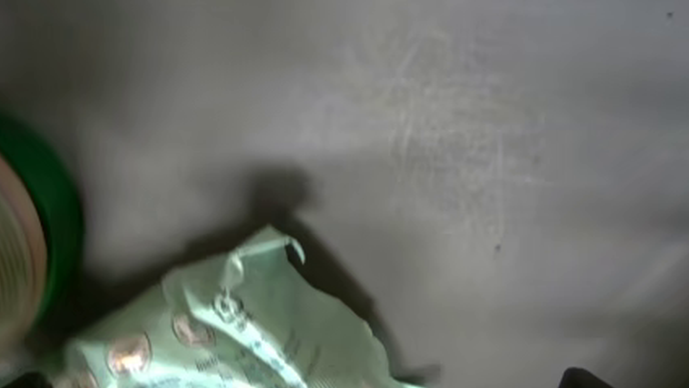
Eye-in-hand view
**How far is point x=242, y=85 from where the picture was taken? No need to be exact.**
14 centimetres

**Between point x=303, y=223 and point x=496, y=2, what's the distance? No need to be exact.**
8 centimetres

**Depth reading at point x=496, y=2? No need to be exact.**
14 centimetres

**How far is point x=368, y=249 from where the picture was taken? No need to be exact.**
15 centimetres

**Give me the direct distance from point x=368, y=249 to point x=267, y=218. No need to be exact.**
3 centimetres

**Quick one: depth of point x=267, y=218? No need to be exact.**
15 centimetres

